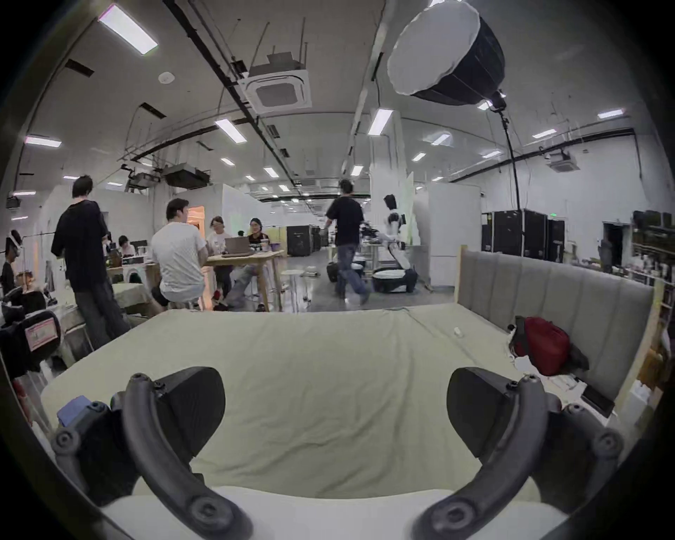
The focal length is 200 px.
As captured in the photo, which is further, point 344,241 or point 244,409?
point 344,241

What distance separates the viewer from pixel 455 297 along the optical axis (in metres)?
1.169

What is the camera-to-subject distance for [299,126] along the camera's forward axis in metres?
5.792

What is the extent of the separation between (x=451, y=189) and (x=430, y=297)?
176.5cm

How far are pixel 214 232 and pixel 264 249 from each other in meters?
1.075

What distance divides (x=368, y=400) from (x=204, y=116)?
22.794 feet

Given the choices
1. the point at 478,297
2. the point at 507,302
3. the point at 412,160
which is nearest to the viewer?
the point at 507,302

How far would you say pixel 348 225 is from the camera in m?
2.868

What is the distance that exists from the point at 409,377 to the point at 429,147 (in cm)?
832.7

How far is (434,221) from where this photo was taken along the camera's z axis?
2.878m

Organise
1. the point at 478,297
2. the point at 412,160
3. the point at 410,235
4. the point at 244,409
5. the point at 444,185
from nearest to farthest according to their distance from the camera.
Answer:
the point at 244,409, the point at 478,297, the point at 444,185, the point at 410,235, the point at 412,160

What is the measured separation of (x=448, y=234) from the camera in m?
2.872

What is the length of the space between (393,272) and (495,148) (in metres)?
8.011

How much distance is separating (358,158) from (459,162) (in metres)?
4.523

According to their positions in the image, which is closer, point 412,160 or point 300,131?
point 300,131

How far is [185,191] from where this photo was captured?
19.314 ft

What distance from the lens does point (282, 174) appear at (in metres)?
7.636

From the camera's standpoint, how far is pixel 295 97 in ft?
7.897

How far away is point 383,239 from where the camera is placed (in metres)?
2.891

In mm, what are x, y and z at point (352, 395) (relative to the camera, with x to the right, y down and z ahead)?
(41, 349, 487)

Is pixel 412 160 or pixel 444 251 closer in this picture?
pixel 444 251

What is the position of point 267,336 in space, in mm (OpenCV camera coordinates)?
(-319, 299, 841)

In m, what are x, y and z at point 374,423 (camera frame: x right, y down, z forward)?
(0.089, 0.367, 0.382)
